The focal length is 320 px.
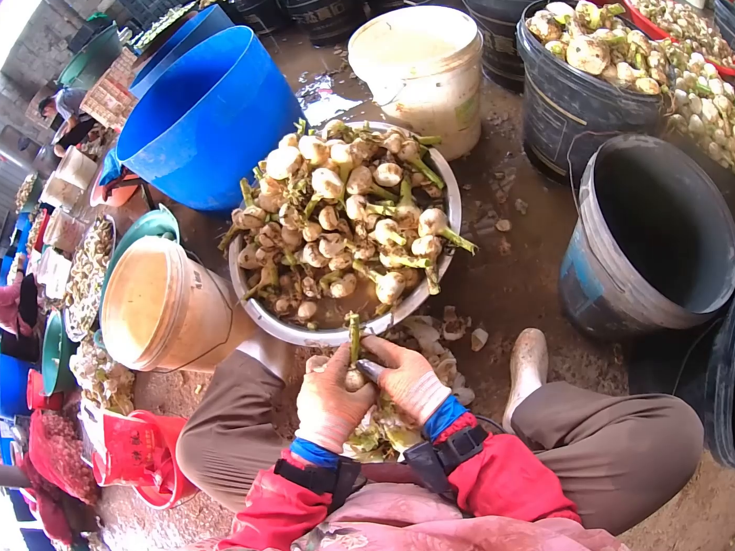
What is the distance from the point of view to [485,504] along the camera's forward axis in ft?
0.91

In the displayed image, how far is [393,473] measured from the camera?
475 millimetres

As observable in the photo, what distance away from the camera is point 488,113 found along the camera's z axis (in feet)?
2.90

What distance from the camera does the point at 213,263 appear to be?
1.15 meters

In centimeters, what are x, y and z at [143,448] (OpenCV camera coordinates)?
(-52.7, 40.6, 53.4)

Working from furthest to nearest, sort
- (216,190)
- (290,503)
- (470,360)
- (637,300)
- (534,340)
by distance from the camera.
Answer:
(216,190) > (470,360) > (534,340) > (637,300) > (290,503)

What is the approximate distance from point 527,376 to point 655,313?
0.30 metres

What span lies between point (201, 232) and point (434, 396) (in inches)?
43.68

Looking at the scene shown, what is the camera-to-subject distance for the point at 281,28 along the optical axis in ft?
4.52

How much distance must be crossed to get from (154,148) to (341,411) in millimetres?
777

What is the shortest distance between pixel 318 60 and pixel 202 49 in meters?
0.81

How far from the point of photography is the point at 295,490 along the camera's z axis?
297 mm

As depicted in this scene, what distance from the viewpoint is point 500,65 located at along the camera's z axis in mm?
781

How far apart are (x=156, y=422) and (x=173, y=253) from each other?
0.41m

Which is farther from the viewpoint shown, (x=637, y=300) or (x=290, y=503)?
(x=637, y=300)

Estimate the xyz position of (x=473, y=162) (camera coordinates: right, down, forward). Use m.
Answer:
(0.302, -0.322, 0.843)

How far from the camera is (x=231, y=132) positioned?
0.72m

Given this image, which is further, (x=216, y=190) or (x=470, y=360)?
(x=216, y=190)

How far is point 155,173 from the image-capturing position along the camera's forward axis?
743 mm

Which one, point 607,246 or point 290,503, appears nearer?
point 290,503

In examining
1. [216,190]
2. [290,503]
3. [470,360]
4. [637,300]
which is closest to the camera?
[290,503]

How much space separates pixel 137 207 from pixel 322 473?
177.4 centimetres

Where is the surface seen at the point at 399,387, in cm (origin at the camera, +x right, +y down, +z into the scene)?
(3.8, 13.2, 36.5)
